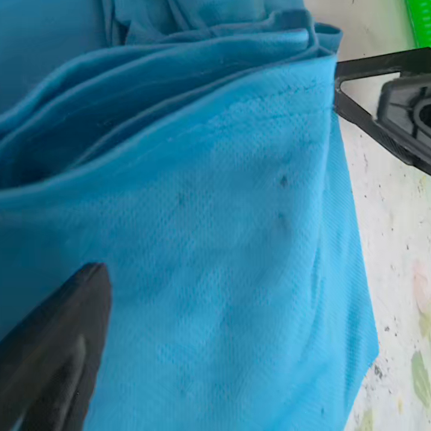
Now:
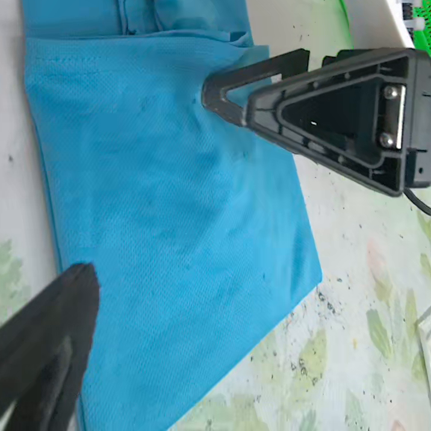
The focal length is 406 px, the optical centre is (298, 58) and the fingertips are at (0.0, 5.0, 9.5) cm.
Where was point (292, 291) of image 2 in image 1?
[345, 395]
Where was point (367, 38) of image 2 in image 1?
out of view
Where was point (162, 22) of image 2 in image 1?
[180, 5]
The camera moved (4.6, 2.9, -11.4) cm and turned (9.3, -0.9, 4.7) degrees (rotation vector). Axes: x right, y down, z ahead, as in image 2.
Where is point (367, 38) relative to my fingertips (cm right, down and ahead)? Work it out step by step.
Match in image 1: out of view, so can't triangulate
Depth ≈ 25.1 cm
Right of the camera = (x − centre x) × depth / focal length = (367 − 298) × 25.1 / 406 = 4.3 cm
Down from the camera = (y − centre y) × depth / focal length = (38 − 58) × 25.1 / 406 = -1.2 cm
Offset = (right, down, depth) − fingertips = (4.3, -1.2, 25.1) − (0.0, 5.0, 9.5) = (4.3, -6.2, 15.6) cm
Between the fingers? no
